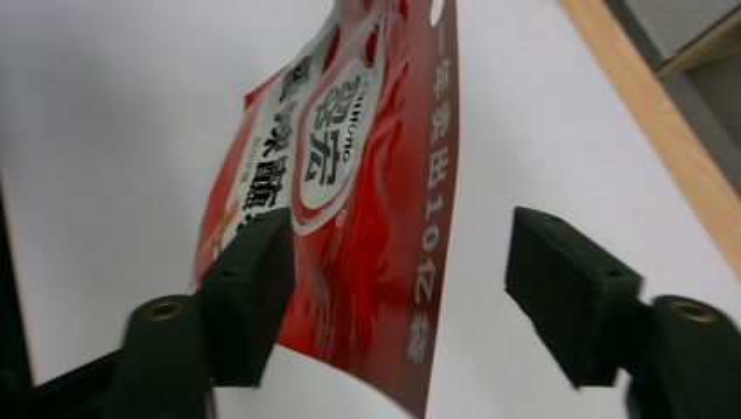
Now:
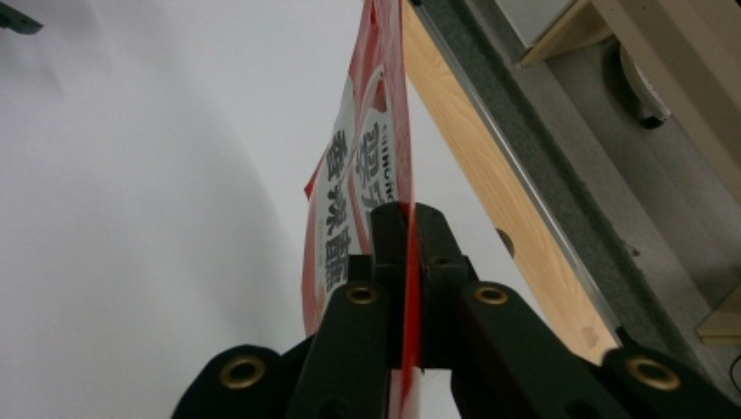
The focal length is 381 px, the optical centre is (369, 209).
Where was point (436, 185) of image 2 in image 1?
[690, 274]
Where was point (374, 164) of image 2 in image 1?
moved
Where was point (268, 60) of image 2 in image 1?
[469, 100]
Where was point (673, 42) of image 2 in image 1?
out of view
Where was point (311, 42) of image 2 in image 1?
[517, 76]
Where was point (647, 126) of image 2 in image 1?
out of view
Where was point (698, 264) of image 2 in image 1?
out of view
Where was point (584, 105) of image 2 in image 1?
[735, 125]
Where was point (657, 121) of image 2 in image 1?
out of view
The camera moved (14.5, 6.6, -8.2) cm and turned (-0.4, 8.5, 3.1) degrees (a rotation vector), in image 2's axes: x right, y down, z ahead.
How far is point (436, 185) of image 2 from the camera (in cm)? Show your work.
Match in image 1: (690, 274)
Lens distortion: small
Without the rotation = (690, 274) rotated by (0.4, -8.5, -3.1) degrees = (606, 251)
Disparity in x = 606 - 436 = 170 px
Pixels from centre = 606 - 369 = 237 px
Depth = (focal length * move right - pixels from centre * move ahead) / disparity = (381 * 14.5 - 237 * (-8.2)) / 170 = (5524.5 - (-1943.4)) / 170 = 7467.9 / 170 = 43.9 cm
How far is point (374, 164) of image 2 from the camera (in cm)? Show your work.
Match in image 1: it moved, so can't triangulate
Estimated depth ≈ 13.5 cm
